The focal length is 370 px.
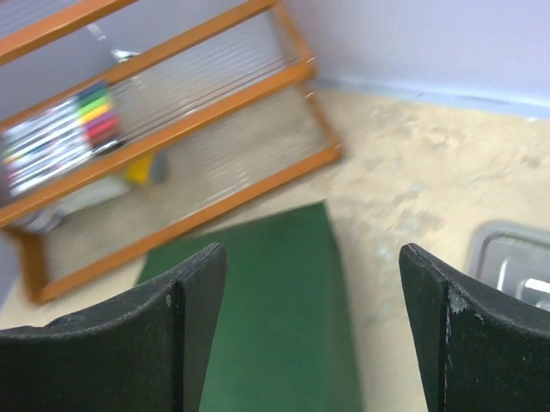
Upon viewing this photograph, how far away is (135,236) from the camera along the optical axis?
23.02 inches

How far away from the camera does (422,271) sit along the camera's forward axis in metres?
0.114

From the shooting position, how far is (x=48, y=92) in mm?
643

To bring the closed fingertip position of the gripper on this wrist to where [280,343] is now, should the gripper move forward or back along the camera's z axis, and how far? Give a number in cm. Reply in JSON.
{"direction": "forward", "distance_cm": 17.3}

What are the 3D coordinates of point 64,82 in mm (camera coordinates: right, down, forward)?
(-354, -209, 669)

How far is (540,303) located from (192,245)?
426mm

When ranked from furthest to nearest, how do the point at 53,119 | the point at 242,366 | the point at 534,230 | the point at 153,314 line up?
1. the point at 53,119
2. the point at 534,230
3. the point at 242,366
4. the point at 153,314

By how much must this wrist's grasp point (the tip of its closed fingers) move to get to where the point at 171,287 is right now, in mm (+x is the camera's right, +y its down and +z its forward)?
(-42, 3, -49)

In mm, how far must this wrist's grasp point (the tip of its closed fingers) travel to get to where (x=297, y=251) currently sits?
241

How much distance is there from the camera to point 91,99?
0.472 m

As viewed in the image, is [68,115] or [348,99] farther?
[348,99]

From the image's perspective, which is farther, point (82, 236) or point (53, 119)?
point (82, 236)

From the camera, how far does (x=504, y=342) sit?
63 millimetres

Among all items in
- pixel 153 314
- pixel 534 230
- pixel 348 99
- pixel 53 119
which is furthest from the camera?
pixel 348 99

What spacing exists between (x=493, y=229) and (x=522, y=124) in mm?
168

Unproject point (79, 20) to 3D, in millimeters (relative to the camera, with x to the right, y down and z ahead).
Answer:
(-165, -158, 334)

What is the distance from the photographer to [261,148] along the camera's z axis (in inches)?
22.87

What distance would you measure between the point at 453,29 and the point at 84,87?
1.523 feet

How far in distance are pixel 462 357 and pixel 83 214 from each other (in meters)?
0.643

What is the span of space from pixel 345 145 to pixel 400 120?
0.301 ft

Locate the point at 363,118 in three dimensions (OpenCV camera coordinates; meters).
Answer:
(0.136, -0.133, 0.556)

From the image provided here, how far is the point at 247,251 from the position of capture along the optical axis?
0.405 meters

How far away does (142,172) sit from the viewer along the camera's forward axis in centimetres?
57.8

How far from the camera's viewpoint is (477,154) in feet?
1.611

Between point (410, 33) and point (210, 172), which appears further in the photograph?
point (210, 172)

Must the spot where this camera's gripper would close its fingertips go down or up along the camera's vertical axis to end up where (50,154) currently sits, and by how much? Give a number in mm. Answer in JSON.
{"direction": "up", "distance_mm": 78}

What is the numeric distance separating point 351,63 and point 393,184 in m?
0.201
